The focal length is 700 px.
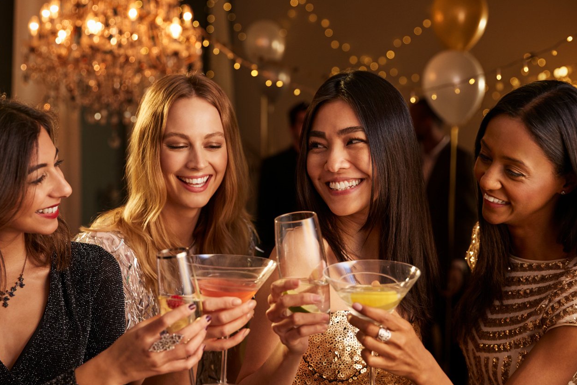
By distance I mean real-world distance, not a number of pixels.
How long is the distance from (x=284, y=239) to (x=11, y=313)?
2.61 feet

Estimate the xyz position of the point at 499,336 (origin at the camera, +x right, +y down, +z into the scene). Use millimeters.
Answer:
(605, 414, 2033)

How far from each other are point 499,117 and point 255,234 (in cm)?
116

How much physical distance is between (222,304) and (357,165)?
71 cm

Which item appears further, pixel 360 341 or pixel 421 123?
pixel 421 123

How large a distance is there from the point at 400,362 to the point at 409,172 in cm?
69

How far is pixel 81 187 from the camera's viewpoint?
285 inches

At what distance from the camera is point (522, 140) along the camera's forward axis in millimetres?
1944

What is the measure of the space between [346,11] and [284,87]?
2429 millimetres

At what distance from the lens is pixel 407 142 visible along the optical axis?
6.97ft

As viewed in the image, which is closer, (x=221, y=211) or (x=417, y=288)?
(x=417, y=288)

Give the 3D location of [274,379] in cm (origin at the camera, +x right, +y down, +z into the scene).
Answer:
(-4, 48, 179)

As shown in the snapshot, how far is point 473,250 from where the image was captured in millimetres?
2255

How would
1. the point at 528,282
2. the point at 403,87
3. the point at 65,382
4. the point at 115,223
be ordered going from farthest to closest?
the point at 403,87, the point at 115,223, the point at 528,282, the point at 65,382

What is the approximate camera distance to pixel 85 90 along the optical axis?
5831 millimetres

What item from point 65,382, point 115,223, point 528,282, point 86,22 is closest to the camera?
point 65,382

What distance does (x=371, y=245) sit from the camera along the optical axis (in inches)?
86.3

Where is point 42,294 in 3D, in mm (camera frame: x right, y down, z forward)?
(-672, 278, 1884)

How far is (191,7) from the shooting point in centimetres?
925

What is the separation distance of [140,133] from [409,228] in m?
1.02

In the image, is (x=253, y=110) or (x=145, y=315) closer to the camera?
(x=145, y=315)

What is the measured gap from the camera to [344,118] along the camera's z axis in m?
2.06

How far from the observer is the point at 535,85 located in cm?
201
